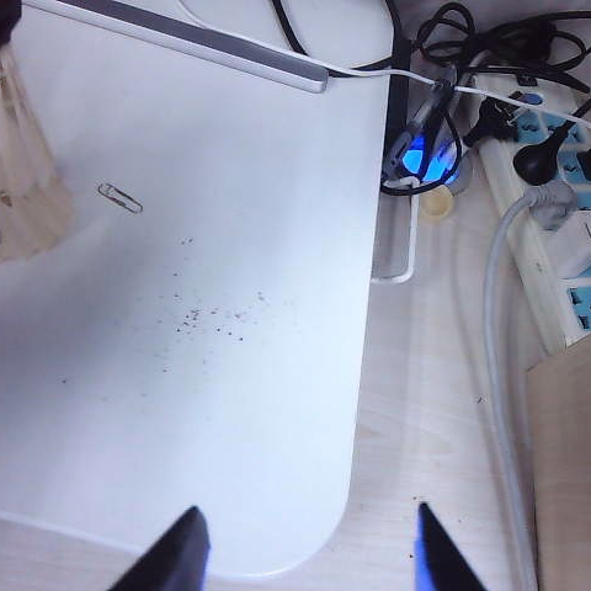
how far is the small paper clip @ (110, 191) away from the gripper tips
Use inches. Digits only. 11.3
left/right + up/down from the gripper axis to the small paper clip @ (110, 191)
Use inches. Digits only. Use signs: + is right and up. [-5.7, -1.5]
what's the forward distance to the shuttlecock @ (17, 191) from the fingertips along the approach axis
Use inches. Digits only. 7.6
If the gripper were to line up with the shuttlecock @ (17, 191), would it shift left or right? left
